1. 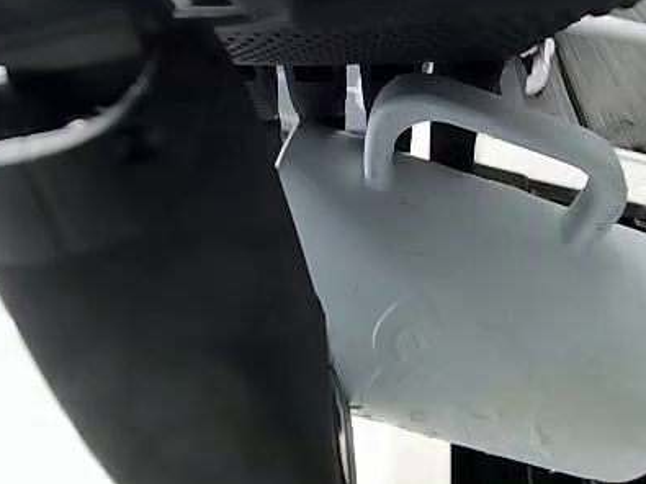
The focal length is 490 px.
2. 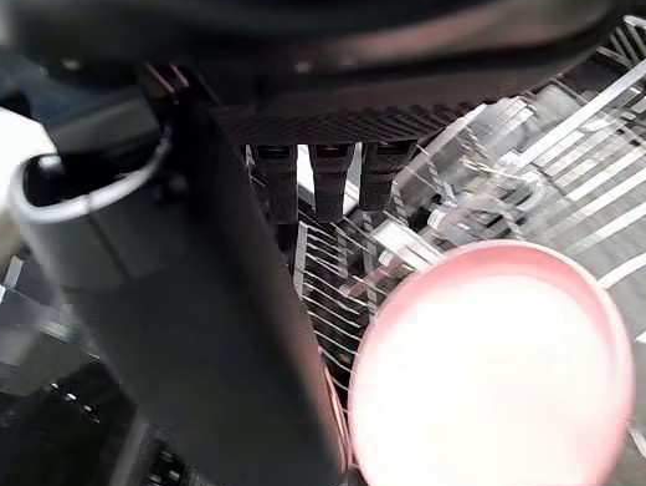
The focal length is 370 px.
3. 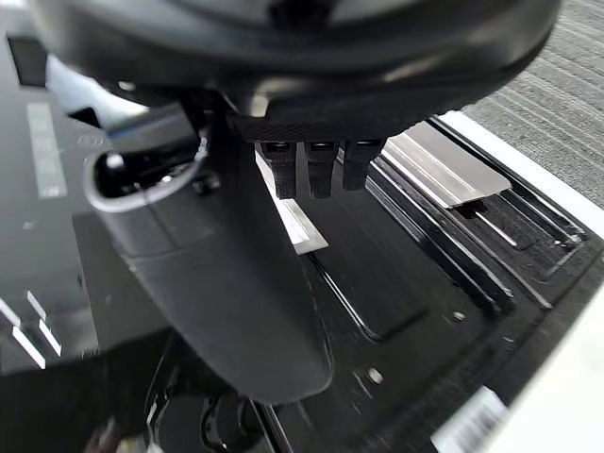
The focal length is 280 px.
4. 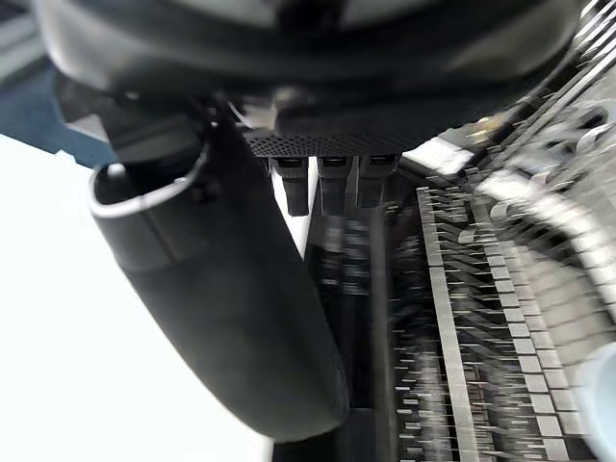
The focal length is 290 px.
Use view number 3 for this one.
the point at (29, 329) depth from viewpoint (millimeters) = 141
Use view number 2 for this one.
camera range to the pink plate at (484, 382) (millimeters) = 263
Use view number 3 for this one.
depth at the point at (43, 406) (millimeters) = 104
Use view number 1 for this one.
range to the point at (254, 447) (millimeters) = 70
